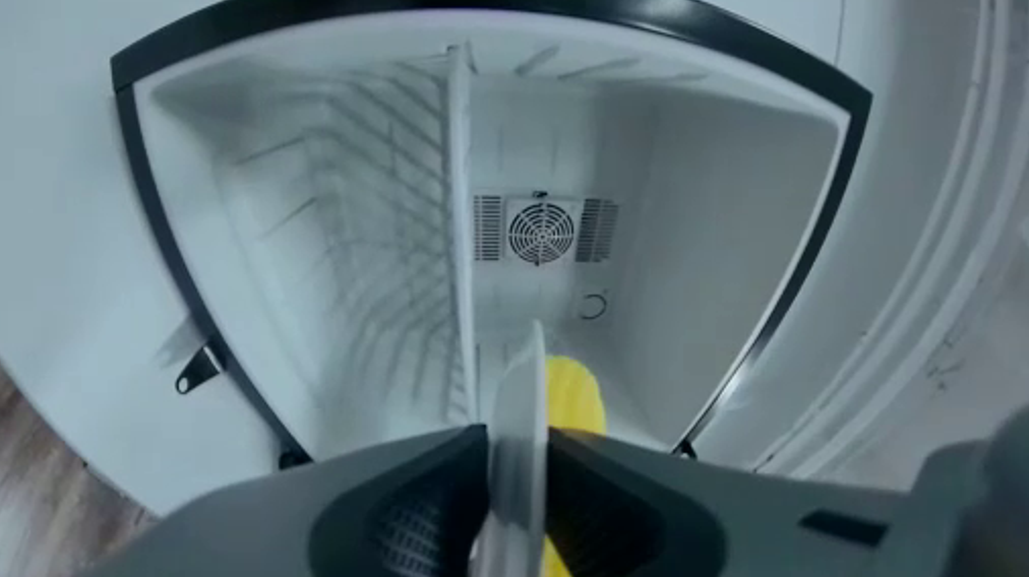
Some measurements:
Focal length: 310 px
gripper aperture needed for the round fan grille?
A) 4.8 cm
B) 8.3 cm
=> B
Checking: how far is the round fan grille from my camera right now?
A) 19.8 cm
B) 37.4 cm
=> B
